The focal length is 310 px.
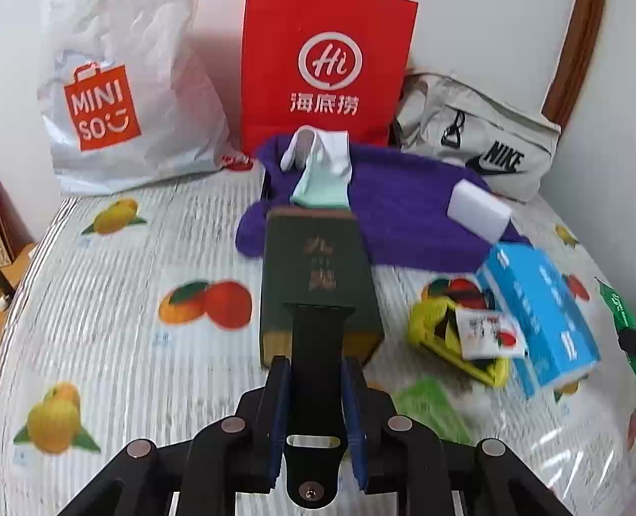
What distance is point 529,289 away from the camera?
0.248 metres

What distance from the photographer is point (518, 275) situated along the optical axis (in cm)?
26.1

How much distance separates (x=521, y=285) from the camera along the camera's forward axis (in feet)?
0.833

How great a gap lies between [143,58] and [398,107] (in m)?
0.379

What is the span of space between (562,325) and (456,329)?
0.110 m

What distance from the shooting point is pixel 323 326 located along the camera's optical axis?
0.130 m

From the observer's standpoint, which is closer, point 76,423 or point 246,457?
point 246,457

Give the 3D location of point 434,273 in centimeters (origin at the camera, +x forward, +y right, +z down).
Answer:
(32.3, 12.7, 1.5)

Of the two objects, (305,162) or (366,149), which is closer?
(305,162)

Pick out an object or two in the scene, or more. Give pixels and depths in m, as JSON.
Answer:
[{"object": "fruit-print tablecloth", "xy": [117, 319], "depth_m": 0.228}, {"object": "dark box", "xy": [319, 268], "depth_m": 0.216}, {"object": "pale sock", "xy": [324, 178], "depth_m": 0.366}, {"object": "purple towel", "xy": [399, 223], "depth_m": 0.370}, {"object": "white Miniso bag", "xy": [117, 87], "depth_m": 0.233}, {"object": "blue tissue pack", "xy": [541, 319], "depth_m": 0.226}]

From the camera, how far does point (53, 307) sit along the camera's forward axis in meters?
0.219

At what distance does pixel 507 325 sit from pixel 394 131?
0.380 meters

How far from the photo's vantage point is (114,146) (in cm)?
28.3

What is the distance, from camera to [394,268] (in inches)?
12.52

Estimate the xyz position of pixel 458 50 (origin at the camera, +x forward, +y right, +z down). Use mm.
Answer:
(465, 275, -417)

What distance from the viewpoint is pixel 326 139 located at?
1.279ft

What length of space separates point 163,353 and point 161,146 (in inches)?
9.29

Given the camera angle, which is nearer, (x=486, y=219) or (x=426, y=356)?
(x=426, y=356)
